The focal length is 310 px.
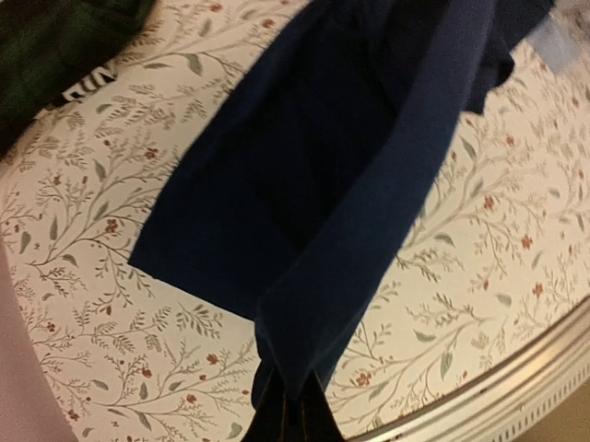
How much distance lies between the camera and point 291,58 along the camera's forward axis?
308 mm

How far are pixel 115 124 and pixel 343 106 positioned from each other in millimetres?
257

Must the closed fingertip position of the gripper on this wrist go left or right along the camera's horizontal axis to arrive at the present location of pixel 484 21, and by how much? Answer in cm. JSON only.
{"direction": "right", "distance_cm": 13.2}

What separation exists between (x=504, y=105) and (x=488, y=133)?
55mm

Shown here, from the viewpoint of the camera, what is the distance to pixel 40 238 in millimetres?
305

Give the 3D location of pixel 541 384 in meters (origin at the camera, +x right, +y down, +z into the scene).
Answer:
(0.327, 0.220, 0.280)

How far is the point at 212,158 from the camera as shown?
305 millimetres

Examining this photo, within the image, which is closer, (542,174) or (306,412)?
(306,412)

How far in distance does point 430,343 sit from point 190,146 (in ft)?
1.065

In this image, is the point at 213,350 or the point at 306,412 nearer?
the point at 306,412

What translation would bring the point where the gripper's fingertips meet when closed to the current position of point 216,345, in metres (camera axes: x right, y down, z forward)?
(-0.077, 0.079, 0.200)

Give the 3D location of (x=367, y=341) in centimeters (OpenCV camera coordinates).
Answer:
(7.5, 12.5, 29.2)

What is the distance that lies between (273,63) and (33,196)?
0.341m

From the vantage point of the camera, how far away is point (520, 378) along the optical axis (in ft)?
0.931

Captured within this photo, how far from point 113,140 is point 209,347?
0.252 m

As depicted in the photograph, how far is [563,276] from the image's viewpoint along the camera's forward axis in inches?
11.58

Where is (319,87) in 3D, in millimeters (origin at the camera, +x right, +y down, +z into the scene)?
(28, -134, 307)

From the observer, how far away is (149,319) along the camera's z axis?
296 mm

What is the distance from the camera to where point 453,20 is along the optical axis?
0.157m

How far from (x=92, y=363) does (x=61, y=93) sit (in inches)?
12.69

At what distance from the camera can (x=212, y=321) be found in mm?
296

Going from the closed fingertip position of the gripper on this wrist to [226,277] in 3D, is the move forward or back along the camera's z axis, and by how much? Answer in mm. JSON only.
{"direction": "forward", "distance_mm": 203}

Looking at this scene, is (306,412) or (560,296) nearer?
(306,412)

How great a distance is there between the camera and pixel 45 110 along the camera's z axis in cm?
29.9

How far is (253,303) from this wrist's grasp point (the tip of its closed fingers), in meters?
0.207
